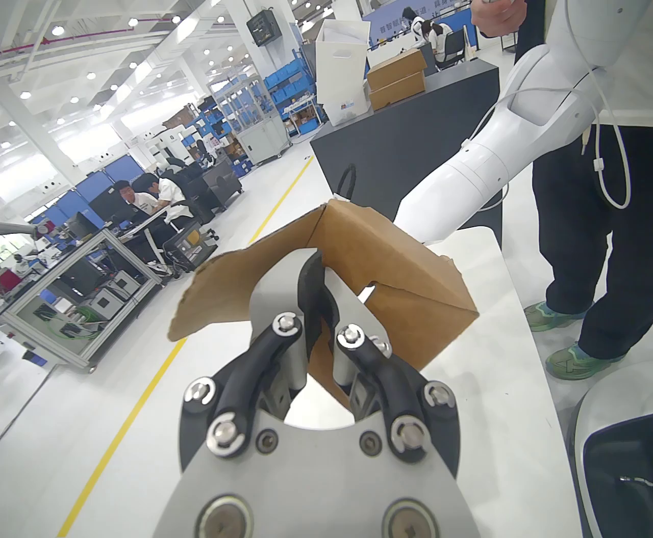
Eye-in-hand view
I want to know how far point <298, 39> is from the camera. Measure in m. 4.915 metres
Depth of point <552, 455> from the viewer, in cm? 26.2 centimetres
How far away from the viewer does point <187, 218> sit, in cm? 314.5 centimetres
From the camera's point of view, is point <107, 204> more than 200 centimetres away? yes
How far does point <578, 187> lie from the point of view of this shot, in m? 0.525 metres
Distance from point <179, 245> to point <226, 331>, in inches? 60.1 inches
